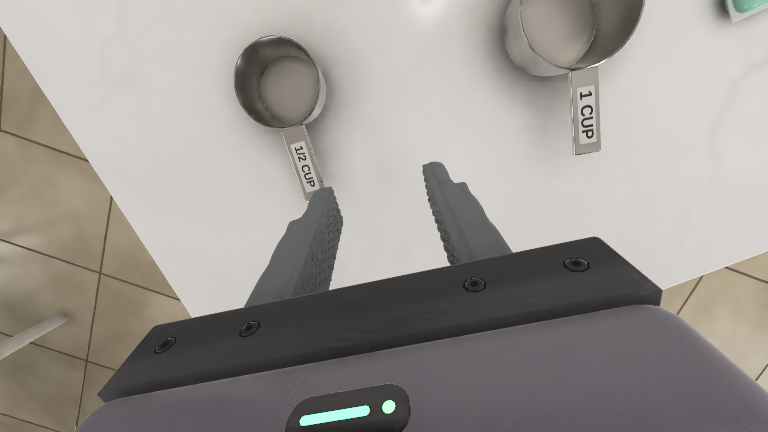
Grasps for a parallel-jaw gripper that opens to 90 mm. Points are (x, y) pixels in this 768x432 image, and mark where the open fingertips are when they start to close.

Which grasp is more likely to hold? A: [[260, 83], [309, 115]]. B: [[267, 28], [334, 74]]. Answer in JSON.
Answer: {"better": "B", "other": "finger_hits_object"}

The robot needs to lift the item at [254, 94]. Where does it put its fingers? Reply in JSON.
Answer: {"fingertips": [[255, 126], [313, 39]]}

